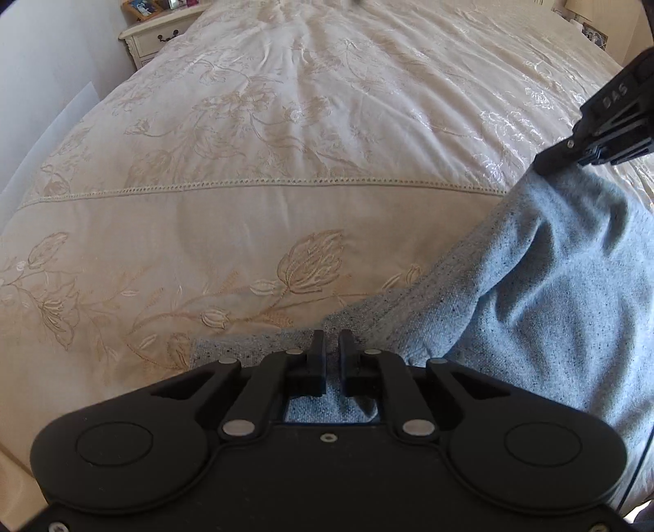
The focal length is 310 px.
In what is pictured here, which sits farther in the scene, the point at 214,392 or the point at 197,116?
the point at 197,116

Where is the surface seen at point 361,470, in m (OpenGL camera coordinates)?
(0.006, -0.038, -0.048)

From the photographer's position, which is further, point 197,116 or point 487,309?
point 197,116

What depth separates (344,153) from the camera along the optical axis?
9.71 inches

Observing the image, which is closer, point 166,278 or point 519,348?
point 519,348

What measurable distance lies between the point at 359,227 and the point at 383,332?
9.4 centimetres

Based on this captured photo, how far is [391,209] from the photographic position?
220mm

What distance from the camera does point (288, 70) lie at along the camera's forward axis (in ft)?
1.072

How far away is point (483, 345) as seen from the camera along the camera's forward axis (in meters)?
0.144

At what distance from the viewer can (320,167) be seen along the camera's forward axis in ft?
0.782

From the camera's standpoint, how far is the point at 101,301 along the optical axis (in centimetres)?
18.0

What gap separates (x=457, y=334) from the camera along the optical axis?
139mm

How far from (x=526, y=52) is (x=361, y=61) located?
448 mm

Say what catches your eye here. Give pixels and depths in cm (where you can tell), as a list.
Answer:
- white bedside table [157, 35]: 98.5 cm
- pants [530, 278]
- cream bedspread [286, 143]: 25.3 cm

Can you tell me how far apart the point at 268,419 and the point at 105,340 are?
177 millimetres

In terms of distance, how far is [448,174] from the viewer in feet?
0.779

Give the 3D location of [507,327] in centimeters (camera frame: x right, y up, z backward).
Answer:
(10.0, -3.2, -14.7)

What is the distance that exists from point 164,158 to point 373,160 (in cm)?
19.7
